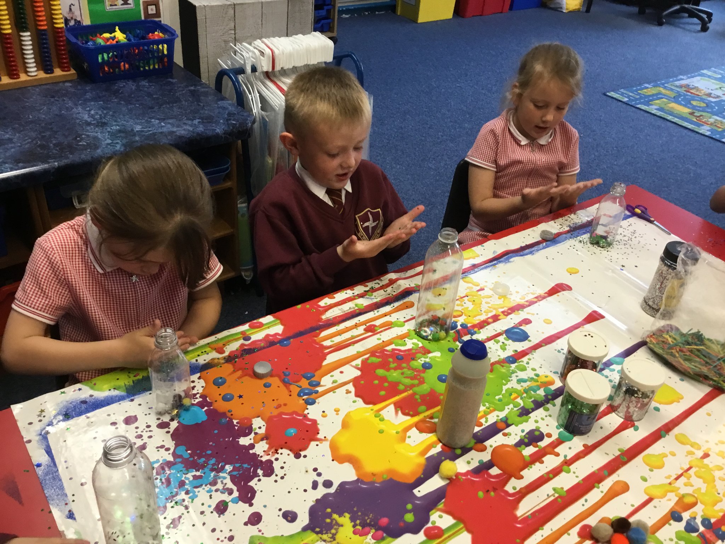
If the clear plastic bottle at (439, 287) and the bottle with blue cap at (463, 394) were placed side by side, the bigger would be the clear plastic bottle.
If the blue storage basket and the green glitter jar at (582, 401) were placed side by side, the bigger would be the blue storage basket.
The true width of the green glitter jar at (582, 401) is 5 centimetres.
Between the green glitter jar at (582, 401) and the glitter shaker jar at (661, 278), the nearer to the camera turns out to be the green glitter jar.
The width across the clear plastic bottle at (439, 287) works out to 6 centimetres.
Measured across, the bottle with blue cap at (463, 394) comes to 5 centimetres.
From the look of it, the blue storage basket is 206 centimetres from the camera.
